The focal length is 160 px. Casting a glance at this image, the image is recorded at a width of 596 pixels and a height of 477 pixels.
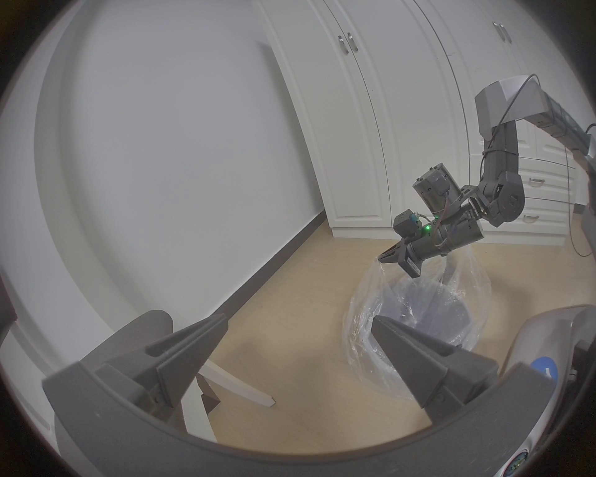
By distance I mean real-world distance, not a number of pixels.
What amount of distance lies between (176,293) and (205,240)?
0.250m

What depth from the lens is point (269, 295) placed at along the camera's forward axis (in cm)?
80.0

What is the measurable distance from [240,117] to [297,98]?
1.069ft

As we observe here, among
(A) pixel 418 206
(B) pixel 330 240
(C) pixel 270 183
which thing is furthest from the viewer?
(B) pixel 330 240

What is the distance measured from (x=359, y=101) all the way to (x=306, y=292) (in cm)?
93.5

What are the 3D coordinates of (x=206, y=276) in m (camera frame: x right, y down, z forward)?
(-0.395, 0.164, 0.636)

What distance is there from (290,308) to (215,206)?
562mm

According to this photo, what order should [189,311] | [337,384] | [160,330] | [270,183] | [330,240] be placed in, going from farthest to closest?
[330,240] → [270,183] → [189,311] → [337,384] → [160,330]

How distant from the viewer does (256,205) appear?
835 millimetres

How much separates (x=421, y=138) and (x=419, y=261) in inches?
24.55

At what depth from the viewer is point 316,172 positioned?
89.7 centimetres

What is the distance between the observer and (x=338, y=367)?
1.322ft

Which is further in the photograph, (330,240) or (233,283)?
(330,240)

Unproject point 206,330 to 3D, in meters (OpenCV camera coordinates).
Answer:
(-0.046, 0.047, 0.069)

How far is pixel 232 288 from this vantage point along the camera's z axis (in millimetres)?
739

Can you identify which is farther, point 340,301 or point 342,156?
point 342,156

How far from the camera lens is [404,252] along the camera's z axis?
0.255 m

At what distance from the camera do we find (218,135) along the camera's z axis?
2.052ft

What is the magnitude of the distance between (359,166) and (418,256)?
2.115 ft

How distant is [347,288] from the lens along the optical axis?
0.677 meters

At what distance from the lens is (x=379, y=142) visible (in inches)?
24.76

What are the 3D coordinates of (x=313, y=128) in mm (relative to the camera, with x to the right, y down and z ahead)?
(92, -600, 759)
